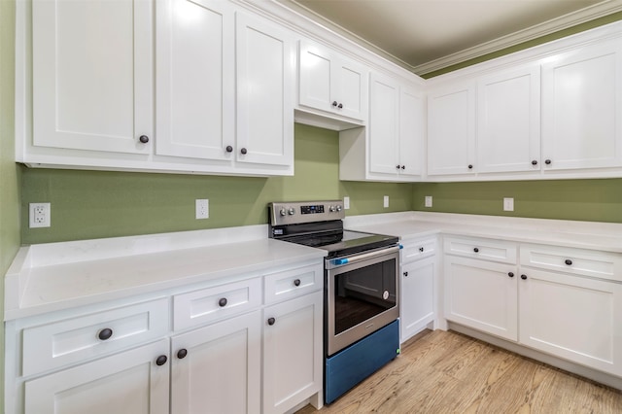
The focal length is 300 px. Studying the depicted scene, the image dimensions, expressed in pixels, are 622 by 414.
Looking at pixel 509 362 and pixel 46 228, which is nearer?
pixel 46 228

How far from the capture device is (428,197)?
3.39m

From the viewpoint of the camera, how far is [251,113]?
5.65 feet

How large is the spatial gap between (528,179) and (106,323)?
9.48 ft

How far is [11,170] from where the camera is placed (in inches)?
41.1

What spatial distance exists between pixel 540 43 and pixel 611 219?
5.21 feet

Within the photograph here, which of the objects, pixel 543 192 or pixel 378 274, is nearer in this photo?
pixel 378 274

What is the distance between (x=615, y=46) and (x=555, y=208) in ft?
3.97

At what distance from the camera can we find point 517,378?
6.72ft

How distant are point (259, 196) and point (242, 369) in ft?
3.64

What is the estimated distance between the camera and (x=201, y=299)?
1.26 meters

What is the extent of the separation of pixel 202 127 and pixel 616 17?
3.15m

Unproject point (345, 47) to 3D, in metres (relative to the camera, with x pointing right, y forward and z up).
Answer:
(0.25, 2.21, 1.18)

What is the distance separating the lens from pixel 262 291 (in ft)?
4.79

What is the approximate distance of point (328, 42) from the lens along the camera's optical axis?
210 centimetres

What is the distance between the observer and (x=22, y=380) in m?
0.91

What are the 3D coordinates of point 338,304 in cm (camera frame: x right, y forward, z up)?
(16, 177, -58)

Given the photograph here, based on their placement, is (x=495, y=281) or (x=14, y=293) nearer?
(x=14, y=293)

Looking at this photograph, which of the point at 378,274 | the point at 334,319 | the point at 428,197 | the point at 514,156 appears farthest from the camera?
the point at 428,197

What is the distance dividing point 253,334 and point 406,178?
210cm

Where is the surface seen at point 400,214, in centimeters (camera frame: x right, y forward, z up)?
(100, 335, -8)

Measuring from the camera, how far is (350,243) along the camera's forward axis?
1.96 metres

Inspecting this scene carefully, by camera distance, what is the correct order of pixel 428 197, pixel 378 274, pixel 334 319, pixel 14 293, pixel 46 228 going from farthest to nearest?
1. pixel 428 197
2. pixel 378 274
3. pixel 334 319
4. pixel 46 228
5. pixel 14 293
